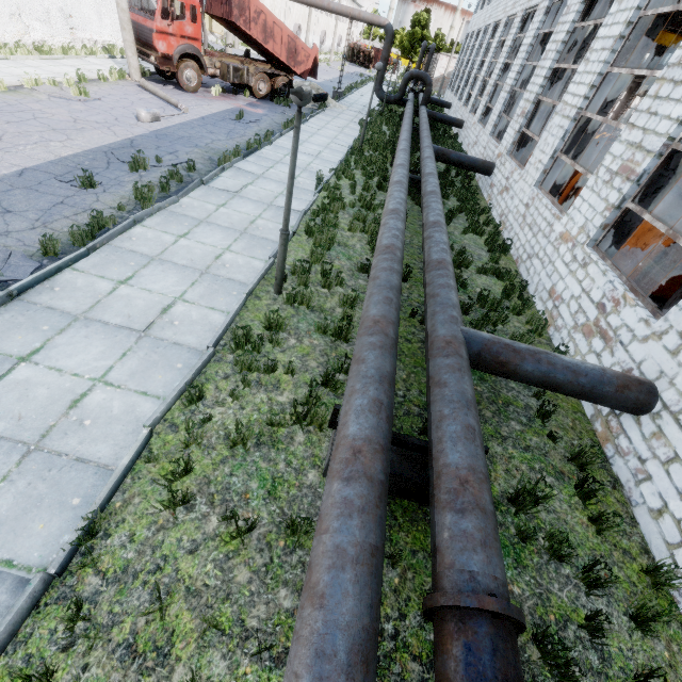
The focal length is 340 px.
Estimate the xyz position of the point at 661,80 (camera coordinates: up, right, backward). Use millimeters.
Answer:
(5110, 6280, -6688)

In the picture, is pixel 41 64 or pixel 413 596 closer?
pixel 413 596

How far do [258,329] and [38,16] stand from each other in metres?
23.8

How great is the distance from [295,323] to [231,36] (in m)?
28.8

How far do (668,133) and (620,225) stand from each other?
1973 mm

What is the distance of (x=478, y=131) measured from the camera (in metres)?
20.0

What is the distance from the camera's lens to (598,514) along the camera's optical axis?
4438 millimetres

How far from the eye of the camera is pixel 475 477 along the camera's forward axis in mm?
3195

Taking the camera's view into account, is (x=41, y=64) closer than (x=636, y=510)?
No

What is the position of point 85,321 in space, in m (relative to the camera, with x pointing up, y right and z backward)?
(0.30, -3.89, -5.20)

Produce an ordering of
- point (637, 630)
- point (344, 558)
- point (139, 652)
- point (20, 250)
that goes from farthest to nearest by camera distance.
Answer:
point (20, 250), point (637, 630), point (139, 652), point (344, 558)

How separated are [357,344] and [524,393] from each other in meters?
3.69

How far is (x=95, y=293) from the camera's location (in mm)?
5664

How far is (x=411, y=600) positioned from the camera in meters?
3.48

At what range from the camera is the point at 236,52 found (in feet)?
117

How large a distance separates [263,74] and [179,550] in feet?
78.7

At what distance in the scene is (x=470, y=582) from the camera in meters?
2.56

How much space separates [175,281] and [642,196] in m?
9.76

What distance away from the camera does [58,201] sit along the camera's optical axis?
744cm

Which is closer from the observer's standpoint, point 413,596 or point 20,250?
point 413,596

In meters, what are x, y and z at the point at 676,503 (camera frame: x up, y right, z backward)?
(-2.07, 4.27, -4.34)

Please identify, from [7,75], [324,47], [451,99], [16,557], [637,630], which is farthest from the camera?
[324,47]

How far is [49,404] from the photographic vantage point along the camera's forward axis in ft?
13.6
